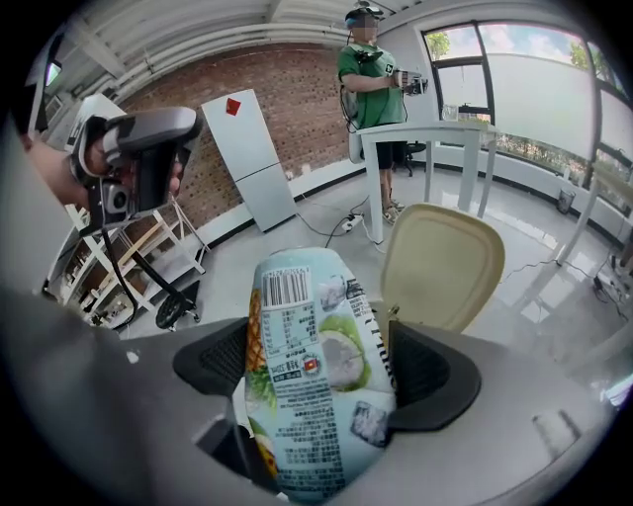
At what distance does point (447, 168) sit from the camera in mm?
1951

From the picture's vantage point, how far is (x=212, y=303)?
1.014 metres

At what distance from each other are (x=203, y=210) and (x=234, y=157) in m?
0.940

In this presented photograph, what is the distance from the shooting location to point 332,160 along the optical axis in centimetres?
226.4

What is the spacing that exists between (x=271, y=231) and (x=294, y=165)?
1.095 meters

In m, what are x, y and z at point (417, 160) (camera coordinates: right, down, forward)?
(1.859, -1.698, 2.325)

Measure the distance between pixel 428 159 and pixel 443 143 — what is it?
1.904 m

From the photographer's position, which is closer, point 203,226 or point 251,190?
point 251,190

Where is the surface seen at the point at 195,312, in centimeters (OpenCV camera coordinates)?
(-105.3, 53.8, 96.9)

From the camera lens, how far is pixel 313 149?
2030 mm

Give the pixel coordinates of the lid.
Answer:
[439, 262]

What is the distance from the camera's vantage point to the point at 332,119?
1936mm

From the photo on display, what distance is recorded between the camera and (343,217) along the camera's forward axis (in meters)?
1.477

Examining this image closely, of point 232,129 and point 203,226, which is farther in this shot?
point 203,226

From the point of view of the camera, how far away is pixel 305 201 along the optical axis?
85.49 inches

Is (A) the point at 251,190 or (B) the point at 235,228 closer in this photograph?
(A) the point at 251,190

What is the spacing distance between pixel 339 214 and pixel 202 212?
175.8 centimetres

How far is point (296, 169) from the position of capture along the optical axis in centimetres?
204.3
